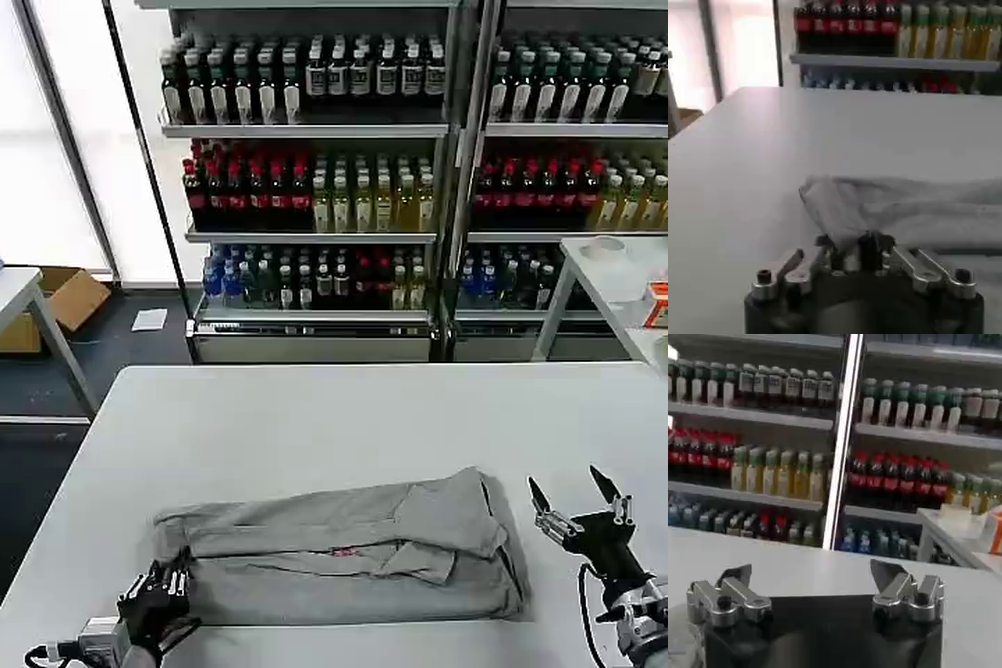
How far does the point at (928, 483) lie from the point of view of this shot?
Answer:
1.35 meters
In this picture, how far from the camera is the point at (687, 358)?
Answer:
1.58 meters
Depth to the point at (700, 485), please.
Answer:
1.31 meters
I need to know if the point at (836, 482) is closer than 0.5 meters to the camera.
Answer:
Nope
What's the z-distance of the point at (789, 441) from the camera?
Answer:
1.64 meters
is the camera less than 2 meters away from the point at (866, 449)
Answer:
Yep
